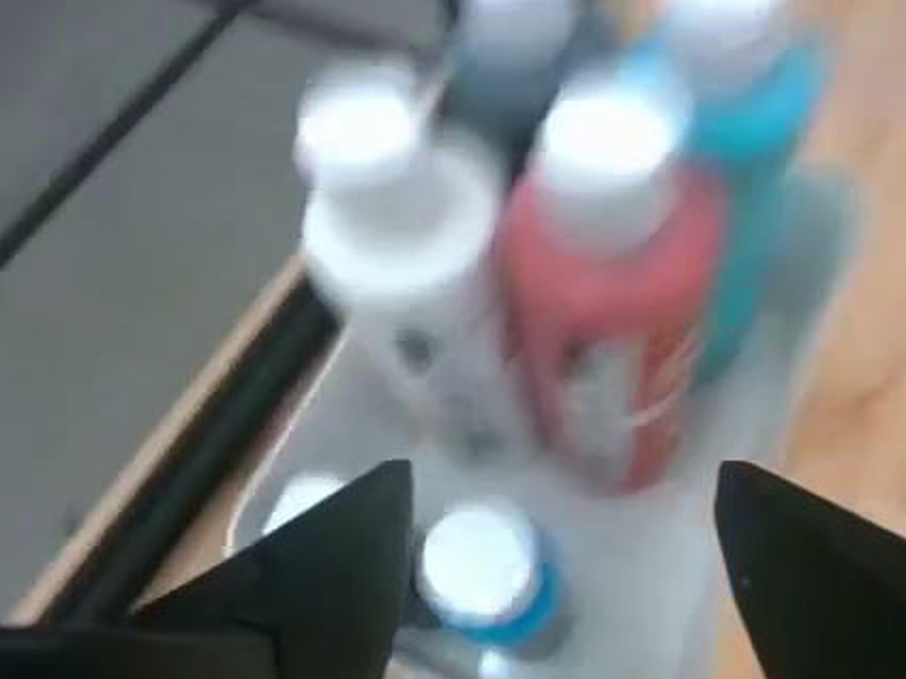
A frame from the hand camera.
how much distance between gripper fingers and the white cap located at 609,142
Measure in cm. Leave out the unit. 6.6
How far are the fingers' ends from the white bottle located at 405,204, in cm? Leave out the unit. 7.7
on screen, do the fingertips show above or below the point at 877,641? above
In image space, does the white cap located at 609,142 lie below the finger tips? no
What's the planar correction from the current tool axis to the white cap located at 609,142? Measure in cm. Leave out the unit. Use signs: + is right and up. (0.7, 5.2)
